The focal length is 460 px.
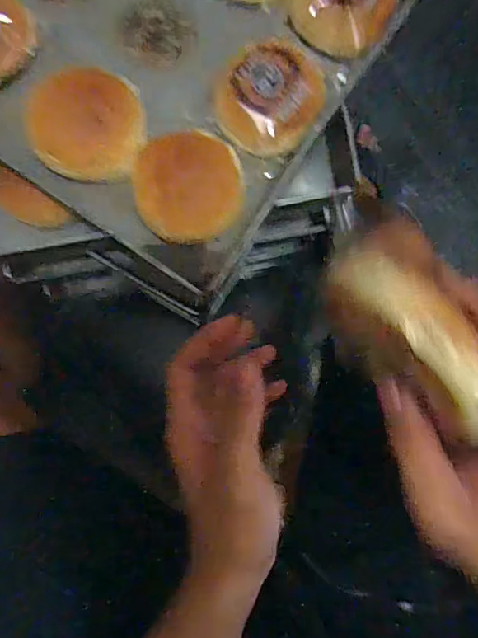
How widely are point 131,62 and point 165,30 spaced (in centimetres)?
5.2

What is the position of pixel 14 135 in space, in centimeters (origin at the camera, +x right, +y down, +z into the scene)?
(-23.5, -19.2, 48.4)

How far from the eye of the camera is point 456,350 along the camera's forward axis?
19.3 cm

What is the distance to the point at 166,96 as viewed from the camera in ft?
1.525

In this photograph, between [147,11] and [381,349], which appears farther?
[147,11]

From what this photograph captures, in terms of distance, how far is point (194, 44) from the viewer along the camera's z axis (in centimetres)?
47.3

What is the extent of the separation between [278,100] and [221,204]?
0.110 metres

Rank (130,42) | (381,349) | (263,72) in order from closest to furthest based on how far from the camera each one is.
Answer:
(381,349) < (263,72) < (130,42)

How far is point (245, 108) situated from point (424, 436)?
34.6cm

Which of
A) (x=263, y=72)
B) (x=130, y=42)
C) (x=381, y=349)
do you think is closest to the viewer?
(x=381, y=349)

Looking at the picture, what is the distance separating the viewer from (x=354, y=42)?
0.463 meters

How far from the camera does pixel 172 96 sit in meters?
0.464

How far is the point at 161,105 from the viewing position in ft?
1.518

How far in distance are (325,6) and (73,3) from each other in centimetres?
25.6

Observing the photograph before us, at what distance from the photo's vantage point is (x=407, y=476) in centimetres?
23.6

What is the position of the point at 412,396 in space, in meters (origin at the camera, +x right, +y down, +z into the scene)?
(0.088, 0.039, 0.235)

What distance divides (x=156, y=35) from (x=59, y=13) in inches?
3.94

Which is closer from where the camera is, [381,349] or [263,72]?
[381,349]

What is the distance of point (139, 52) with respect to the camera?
47.4 cm

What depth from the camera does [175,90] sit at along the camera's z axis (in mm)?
465

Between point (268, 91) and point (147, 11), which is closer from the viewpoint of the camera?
point (268, 91)

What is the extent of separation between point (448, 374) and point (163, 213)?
0.317m

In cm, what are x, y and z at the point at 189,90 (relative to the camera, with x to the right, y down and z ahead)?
(-5.0, -22.9, 46.4)
